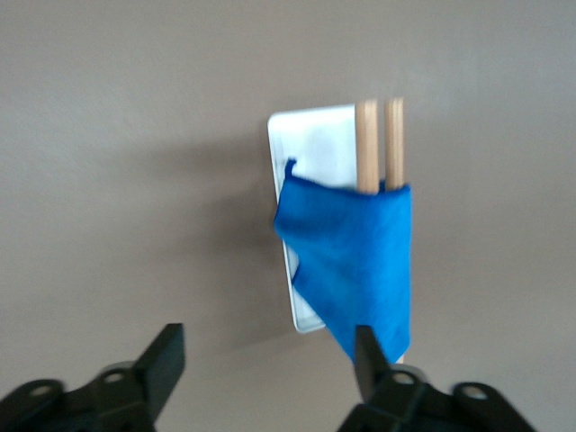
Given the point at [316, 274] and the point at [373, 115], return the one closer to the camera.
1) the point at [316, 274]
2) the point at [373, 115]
2
